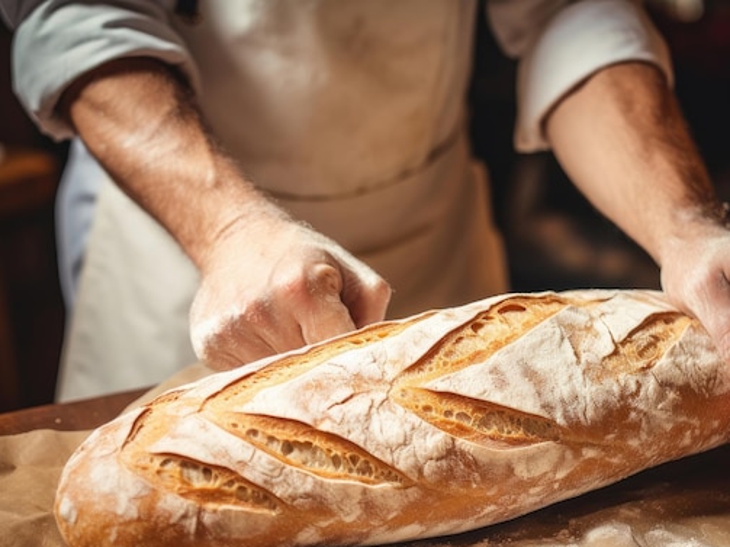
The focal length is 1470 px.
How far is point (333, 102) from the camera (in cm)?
103.6
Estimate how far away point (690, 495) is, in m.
0.856
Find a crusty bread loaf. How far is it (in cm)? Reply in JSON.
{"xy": [398, 436], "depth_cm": 79.5}
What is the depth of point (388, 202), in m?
1.101
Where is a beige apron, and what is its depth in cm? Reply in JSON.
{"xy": [372, 228], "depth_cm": 110.4}
